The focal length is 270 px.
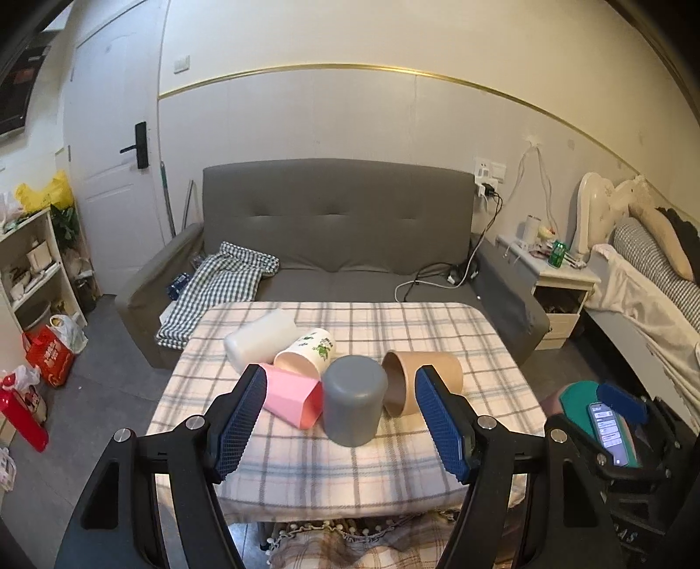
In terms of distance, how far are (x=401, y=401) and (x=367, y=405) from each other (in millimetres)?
112

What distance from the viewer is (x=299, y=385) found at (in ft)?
0.99

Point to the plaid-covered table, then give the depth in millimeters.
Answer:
(350, 459), 281 millimeters

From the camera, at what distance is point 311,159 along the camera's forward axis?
964 millimetres

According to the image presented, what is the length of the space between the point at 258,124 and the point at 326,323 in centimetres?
95.9

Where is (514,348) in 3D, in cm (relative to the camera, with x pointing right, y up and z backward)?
(56.1, -15.5, -72.8)

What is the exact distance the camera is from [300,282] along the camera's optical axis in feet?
3.34

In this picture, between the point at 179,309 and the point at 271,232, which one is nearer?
the point at 179,309

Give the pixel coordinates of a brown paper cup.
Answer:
[439,368]

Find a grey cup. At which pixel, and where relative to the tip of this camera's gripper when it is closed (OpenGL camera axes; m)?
(354, 399), offset (0.014, -0.062, -0.118)

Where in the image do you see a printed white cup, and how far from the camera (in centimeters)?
(308, 354), 34.2 centimeters

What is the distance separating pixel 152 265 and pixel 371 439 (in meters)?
0.96

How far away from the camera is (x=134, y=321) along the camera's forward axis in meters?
0.70

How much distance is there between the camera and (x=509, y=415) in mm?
320

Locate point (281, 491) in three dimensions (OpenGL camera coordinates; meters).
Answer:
(-0.065, -0.213, -0.240)

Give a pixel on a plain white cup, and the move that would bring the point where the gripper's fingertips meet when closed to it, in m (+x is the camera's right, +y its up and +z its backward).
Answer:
[258,339], offset (-0.116, -0.021, -0.238)

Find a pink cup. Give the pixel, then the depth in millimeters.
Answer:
[291,399], 290 millimeters

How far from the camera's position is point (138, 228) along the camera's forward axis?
1191 millimetres

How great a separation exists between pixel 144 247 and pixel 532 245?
2086mm

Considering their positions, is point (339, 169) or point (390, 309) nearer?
point (390, 309)

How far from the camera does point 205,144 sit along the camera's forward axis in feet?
3.18

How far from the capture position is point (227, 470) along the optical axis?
0.210 feet
